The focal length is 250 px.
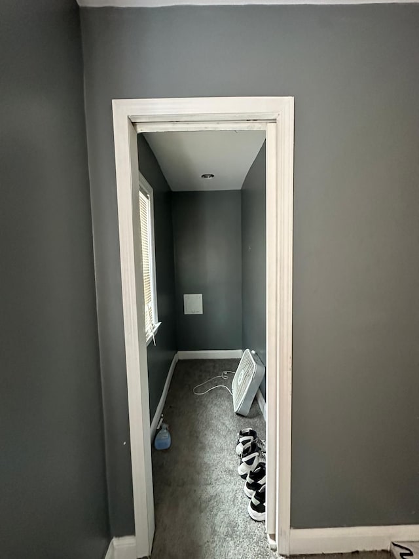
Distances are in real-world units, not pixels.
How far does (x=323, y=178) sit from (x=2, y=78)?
1128mm

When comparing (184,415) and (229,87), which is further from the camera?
(184,415)

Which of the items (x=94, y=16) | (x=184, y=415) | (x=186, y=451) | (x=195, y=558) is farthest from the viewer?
(x=184, y=415)

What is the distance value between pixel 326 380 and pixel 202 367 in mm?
2559

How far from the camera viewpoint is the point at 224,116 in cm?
109

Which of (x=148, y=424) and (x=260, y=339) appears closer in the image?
(x=148, y=424)

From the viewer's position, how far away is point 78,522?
3.06ft

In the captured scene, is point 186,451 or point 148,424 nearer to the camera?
point 148,424

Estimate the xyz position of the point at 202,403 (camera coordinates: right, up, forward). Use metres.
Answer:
(-0.07, -1.28, 2.63)

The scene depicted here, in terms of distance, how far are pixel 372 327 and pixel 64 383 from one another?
4.26ft

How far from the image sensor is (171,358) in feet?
11.0

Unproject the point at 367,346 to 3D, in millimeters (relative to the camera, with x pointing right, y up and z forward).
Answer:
(737, -311, 1186)

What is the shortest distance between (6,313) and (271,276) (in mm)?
980

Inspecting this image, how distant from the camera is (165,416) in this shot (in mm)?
2418

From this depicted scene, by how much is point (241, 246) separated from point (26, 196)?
3.24 metres

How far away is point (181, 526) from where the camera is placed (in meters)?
1.39

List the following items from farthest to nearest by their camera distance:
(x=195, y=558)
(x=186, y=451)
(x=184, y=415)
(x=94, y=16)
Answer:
(x=184, y=415) → (x=186, y=451) → (x=195, y=558) → (x=94, y=16)

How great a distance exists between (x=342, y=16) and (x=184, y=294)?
325 cm

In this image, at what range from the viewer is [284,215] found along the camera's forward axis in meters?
1.12

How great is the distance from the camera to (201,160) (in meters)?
2.55

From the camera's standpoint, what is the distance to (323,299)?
1.17 meters

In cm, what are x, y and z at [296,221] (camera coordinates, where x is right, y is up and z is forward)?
(39, 26, 113)

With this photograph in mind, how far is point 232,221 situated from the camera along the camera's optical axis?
378 cm
